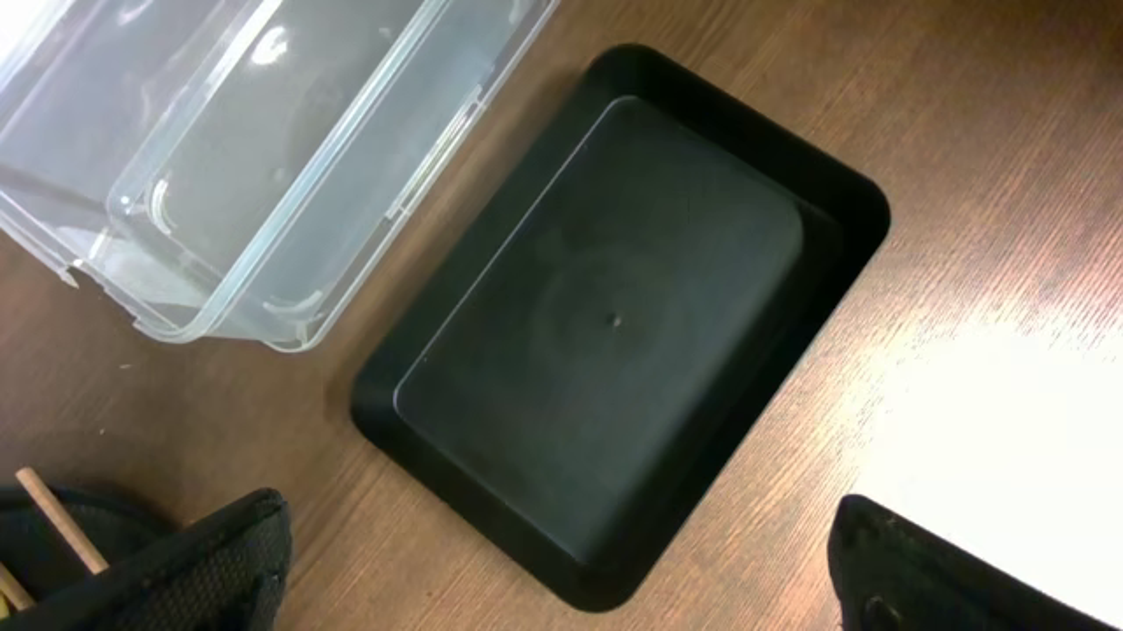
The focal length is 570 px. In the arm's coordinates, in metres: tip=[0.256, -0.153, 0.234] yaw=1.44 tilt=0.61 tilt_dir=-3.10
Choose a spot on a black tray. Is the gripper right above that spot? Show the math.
Black tray: at (571, 377)
Where the gripper would land: (607, 445)
Gap right in the picture ~ -0.021 m
Gap up in the picture ~ 0.039 m
Picture right, in the arm's axes = (cos(yaw), sin(yaw)) = (cos(1.44), sin(1.44)) = (0.130, 0.991)
Picture up, in the arm's axes = (-sin(yaw), cos(yaw)) = (-0.991, 0.130)
Move = gap right * picture right + gap up * picture up = -0.021 * (0.130, 0.991) + 0.039 * (-0.991, 0.130) = (-0.041, -0.016) m
New position = tip + move = (0.256, -0.153) + (-0.041, -0.016) = (0.215, -0.169) m
Length of the move = sqrt((-0.041)**2 + (-0.016)**2) = 0.044 m
Lined up (within 0.02 m)? 0.044 >= 0.02, so no
